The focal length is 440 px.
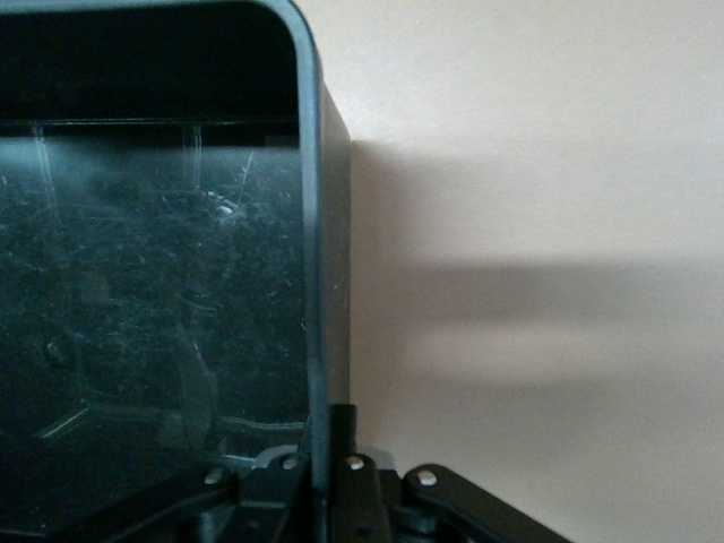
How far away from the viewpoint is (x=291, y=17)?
0.095 meters

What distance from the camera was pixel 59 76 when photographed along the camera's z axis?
0.505ft

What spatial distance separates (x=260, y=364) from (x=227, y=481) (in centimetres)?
12.9

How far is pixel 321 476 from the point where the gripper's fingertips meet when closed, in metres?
0.050

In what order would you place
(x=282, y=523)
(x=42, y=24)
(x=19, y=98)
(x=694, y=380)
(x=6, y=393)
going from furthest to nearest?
(x=6, y=393) → (x=694, y=380) → (x=19, y=98) → (x=42, y=24) → (x=282, y=523)

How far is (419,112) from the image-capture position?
0.720 feet

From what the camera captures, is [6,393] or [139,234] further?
[6,393]

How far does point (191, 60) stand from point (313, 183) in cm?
7.3

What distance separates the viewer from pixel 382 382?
0.798ft

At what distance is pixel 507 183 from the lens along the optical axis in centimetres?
21.8

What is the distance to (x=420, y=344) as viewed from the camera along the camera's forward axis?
0.237 metres

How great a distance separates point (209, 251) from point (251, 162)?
0.168ft

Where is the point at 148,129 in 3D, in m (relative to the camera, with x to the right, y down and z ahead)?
(-0.108, -0.072, 0.217)

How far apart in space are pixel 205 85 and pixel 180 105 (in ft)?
0.129

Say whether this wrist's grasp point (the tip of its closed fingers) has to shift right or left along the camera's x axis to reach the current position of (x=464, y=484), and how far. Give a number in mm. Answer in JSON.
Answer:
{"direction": "right", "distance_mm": 36}

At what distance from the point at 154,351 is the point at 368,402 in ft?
0.401

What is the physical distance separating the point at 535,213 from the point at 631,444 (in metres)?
0.132

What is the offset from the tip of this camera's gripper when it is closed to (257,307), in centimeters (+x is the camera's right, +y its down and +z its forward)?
(-4.6, -4.2, 6.7)

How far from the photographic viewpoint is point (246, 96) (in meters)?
0.174

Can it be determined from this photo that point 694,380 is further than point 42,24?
Yes

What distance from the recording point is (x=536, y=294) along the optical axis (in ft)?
0.739

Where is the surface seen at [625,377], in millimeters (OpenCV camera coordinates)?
(134, 54, 224)

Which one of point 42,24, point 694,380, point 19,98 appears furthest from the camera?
point 694,380

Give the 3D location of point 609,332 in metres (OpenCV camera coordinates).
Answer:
(0.125, 0.030, 0.223)

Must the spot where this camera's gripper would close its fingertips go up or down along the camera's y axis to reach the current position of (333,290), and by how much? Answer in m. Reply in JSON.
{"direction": "up", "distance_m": 0.055}

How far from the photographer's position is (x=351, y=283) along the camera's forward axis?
23.8 cm

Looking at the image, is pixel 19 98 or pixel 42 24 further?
pixel 19 98
